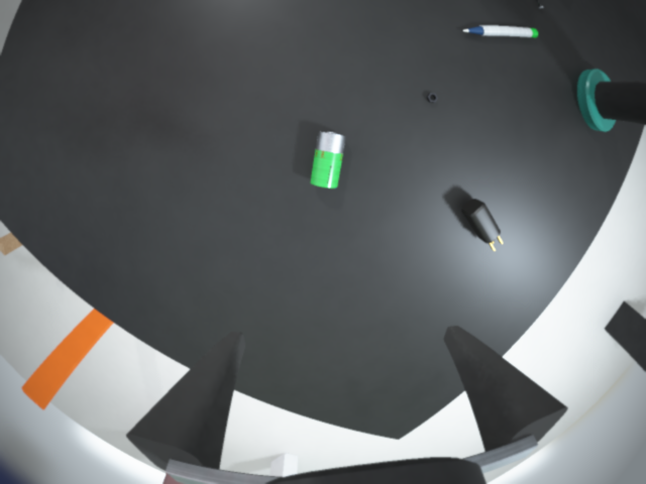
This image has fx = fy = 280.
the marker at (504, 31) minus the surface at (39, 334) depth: -117.7 centimeters.
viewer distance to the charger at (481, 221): 25.8 centimeters.
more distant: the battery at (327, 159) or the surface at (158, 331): The surface at (158, 331).
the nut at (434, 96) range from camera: 23.6 centimeters.
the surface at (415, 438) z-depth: 167.4 centimeters.
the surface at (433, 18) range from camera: 20.5 centimeters.
